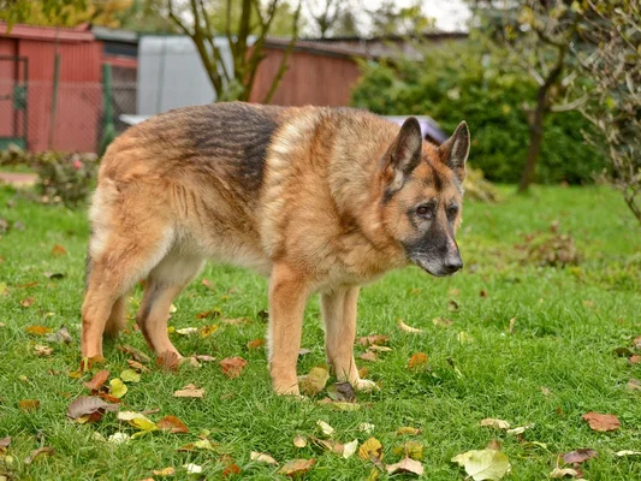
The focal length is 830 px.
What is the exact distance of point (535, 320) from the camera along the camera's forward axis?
623 cm

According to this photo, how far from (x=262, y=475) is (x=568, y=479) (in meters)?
1.43

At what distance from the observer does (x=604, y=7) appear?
7.24m

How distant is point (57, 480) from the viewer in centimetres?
358

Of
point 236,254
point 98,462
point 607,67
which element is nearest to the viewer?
point 98,462

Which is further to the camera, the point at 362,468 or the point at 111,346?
the point at 111,346

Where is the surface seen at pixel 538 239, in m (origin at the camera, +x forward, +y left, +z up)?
(11.44, -3.01, 0.01)

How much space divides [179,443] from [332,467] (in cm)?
76

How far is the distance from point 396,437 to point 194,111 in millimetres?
2489

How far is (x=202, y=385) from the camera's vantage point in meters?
4.79

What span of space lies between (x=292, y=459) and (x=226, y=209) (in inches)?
72.1

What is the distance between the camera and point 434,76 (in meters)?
22.6

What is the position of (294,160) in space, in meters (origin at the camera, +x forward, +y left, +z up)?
(5.00, 0.16, 0.48)

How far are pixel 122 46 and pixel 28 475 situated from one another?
2325cm

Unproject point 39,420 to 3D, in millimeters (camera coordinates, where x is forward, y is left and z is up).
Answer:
(4134, 1407, -899)

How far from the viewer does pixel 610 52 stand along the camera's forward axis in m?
7.91

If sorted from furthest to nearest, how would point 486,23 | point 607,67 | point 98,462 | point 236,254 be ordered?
point 486,23, point 607,67, point 236,254, point 98,462

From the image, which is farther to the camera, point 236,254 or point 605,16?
point 605,16

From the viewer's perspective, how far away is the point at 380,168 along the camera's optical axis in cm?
480

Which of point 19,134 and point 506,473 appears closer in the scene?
point 506,473

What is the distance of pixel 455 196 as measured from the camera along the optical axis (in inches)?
189

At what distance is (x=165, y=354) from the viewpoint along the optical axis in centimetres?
526

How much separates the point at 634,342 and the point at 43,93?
1925cm
